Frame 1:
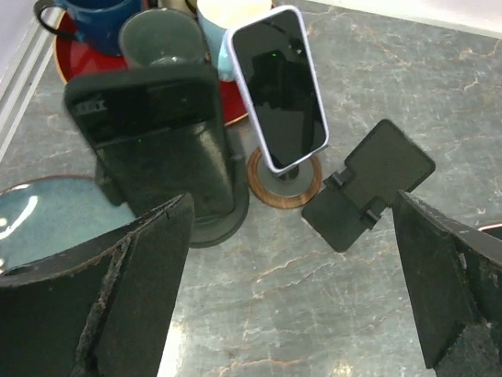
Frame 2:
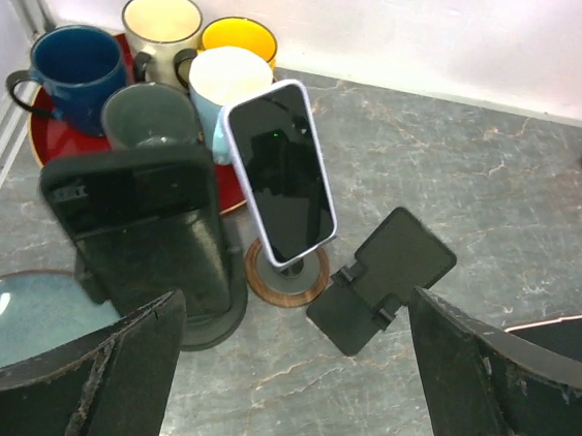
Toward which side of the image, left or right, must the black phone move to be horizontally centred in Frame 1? right
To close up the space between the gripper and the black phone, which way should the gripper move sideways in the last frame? left
